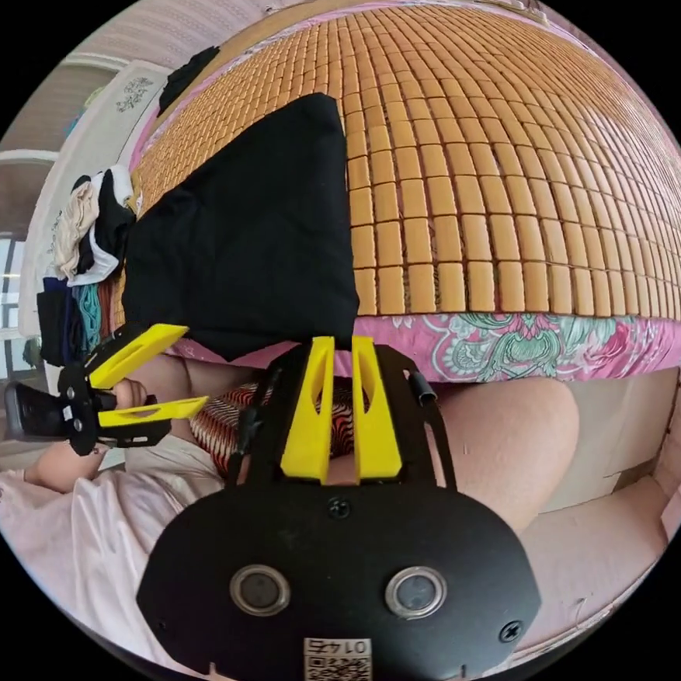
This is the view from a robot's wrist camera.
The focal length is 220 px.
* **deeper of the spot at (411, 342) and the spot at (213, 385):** The spot at (213, 385)
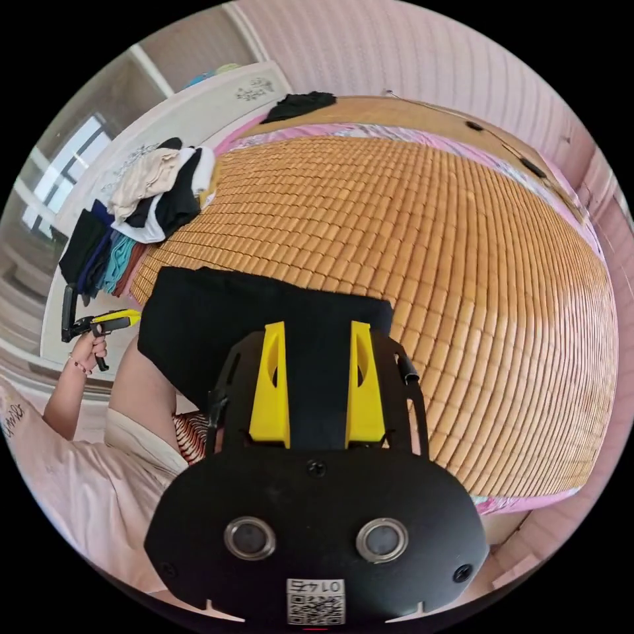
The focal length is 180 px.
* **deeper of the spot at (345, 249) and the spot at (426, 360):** The spot at (345, 249)
